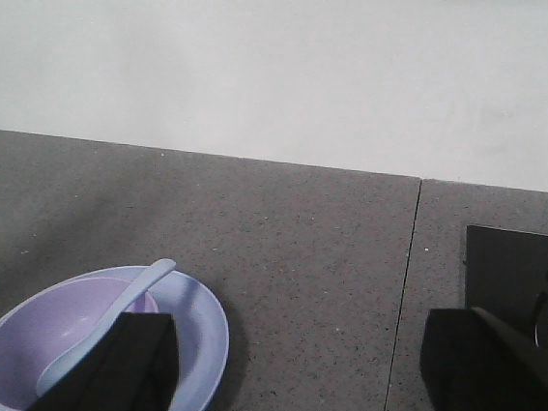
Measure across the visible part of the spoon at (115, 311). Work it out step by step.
True size ~ 15.3 cm
Edges: (36, 388), (169, 259)
Apparent size = sqrt((169 - 36)**2 + (388 - 259)**2) = 185 px
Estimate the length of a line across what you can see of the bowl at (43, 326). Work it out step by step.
True size ~ 6.3 cm
Edges: (17, 305), (68, 347)
Apparent size = sqrt((68 - 17)**2 + (347 - 305)**2) = 66 px
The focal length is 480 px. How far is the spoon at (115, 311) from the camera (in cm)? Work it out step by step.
Depth = focal length * true size / apparent size = 480 * 15.3 / 185 = 39.7 cm
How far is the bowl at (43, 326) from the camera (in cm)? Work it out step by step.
Depth = focal length * true size / apparent size = 480 * 6.3 / 66 = 45.8 cm
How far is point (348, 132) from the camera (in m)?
0.66
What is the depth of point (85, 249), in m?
0.57
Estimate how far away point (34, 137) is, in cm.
81.9
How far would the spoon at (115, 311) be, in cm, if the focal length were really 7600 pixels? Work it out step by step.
Depth = focal length * true size / apparent size = 7600 * 15.3 / 185 = 628.5 cm
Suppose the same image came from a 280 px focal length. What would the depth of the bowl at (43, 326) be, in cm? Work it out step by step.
Depth = focal length * true size / apparent size = 280 * 6.3 / 66 = 26.7 cm
